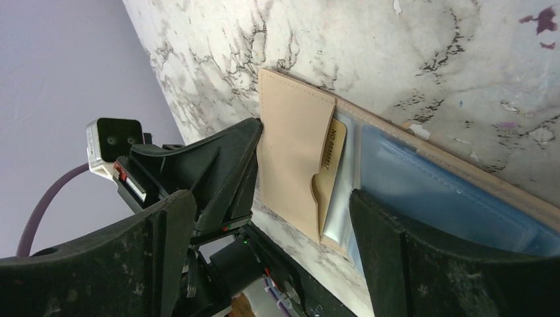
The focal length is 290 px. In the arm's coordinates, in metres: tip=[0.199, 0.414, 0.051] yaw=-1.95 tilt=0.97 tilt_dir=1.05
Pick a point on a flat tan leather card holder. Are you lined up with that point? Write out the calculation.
Flat tan leather card holder: at (294, 152)
Going straight down, the gripper lands at: (315, 172)
Error right in the image ≈ -0.019 m
Error up in the image ≈ 0.002 m
Image right, in the arm's axes = (cos(yaw), sin(yaw)) = (cos(-1.95), sin(-1.95)) = (-0.370, -0.929)
Image up, in the arm's axes = (-sin(yaw), cos(yaw)) = (0.929, -0.370)
Move = error right · image right + error up · image up = -0.019 · (-0.370, -0.929) + 0.002 · (0.929, -0.370) = (0.009, 0.017) m
Target = tip + move = (0.199, 0.414) + (0.009, 0.017) = (0.208, 0.431) m
Length of the move = √(0.009² + 0.017²) = 0.019 m
Lined up (within 0.02 m)? 0.019 < 0.02, so yes
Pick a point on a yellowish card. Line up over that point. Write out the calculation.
Yellowish card: at (330, 165)
Going straight down, the gripper lands at: (315, 172)
Error right in the image ≈ 0.006 m
Error up in the image ≈ 0.008 m
Image right, in the arm's axes = (cos(yaw), sin(yaw)) = (cos(-1.95), sin(-1.95)) = (-0.370, -0.929)
Image up, in the arm's axes = (-sin(yaw), cos(yaw)) = (0.929, -0.370)
Move = error right · image right + error up · image up = 0.006 · (-0.370, -0.929) + 0.008 · (0.929, -0.370) = (0.005, -0.009) m
Target = tip + move = (0.199, 0.414) + (0.005, -0.009) = (0.204, 0.405) m
Length of the move = √(0.005² + (-0.009)²) = 0.010 m
Already lined up (within 0.02 m)? 0.010 < 0.02, so yes
